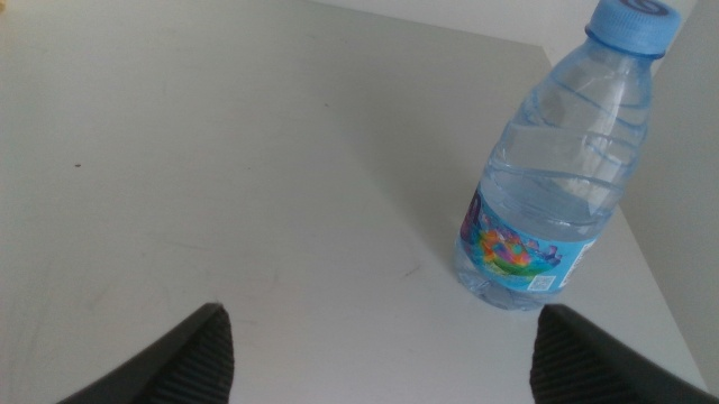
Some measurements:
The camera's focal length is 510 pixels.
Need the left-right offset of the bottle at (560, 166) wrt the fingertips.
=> 3.2in right
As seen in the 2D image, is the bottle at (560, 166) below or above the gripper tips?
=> Above
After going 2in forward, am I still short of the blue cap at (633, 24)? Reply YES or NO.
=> YES
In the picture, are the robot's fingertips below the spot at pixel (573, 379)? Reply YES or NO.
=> NO
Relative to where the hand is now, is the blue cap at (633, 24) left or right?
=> Right
